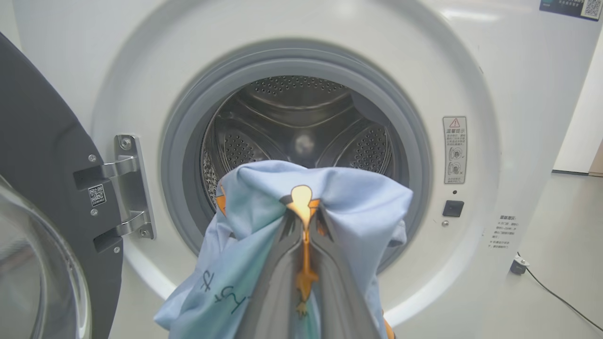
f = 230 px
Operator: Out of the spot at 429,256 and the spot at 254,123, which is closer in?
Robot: The spot at 429,256
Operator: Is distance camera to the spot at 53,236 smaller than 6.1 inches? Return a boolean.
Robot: False
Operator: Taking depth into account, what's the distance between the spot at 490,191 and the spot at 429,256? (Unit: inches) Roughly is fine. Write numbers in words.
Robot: Four inches
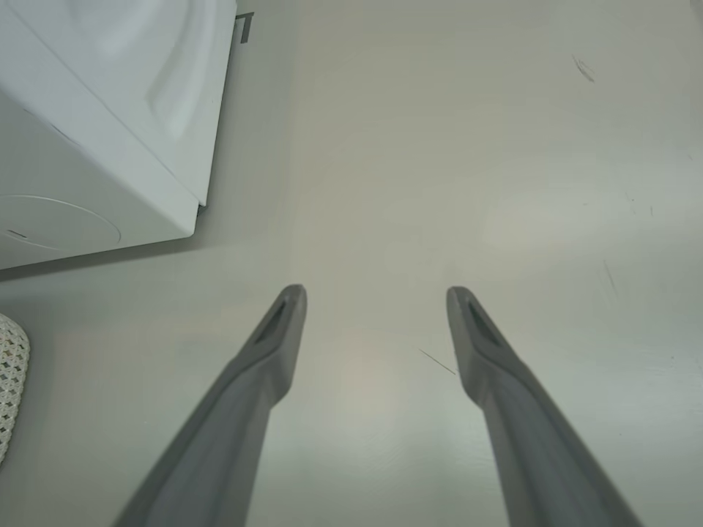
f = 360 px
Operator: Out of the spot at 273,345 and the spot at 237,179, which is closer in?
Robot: The spot at 273,345
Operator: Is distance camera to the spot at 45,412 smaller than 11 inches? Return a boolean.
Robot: False
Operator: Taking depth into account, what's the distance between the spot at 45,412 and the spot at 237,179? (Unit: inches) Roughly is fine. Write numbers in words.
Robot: Thirteen inches
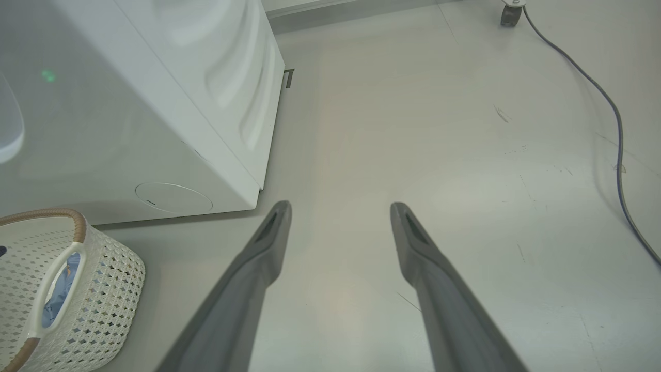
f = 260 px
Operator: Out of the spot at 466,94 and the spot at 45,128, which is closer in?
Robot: The spot at 45,128
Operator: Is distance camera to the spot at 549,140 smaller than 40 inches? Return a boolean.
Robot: True
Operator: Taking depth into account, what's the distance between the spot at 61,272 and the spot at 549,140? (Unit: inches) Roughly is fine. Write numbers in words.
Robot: Thirty inches
